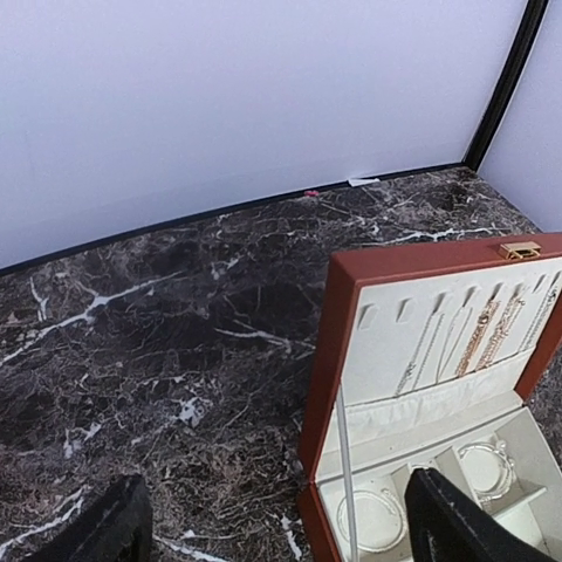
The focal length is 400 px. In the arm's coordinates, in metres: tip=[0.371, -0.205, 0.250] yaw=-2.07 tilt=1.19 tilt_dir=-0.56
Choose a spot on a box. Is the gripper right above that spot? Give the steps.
Box: pixel (440, 334)
Going straight down, the gripper lands at: (233, 560)
Offset right in the image ≈ 0.119 m
Offset up in the image ≈ 0.120 m
Image right, in the arm's axes = (cos(yaw), sin(yaw)) = (cos(-2.07), sin(-2.07)) = (-0.479, -0.878)
Image up, in the arm's axes = (-sin(yaw), cos(yaw)) = (0.878, -0.479)
Move = offset right · image right + offset up · image up = 0.119 · (-0.479, -0.878) + 0.120 · (0.878, -0.479) = (0.048, -0.162) m
New position = tip + move = (0.371, -0.205) + (0.048, -0.162) = (0.419, -0.367) m
Length of the move = √(0.048² + (-0.162)²) = 0.169 m
Lined up (within 0.02 m)? 0.169 ≥ 0.02, so no
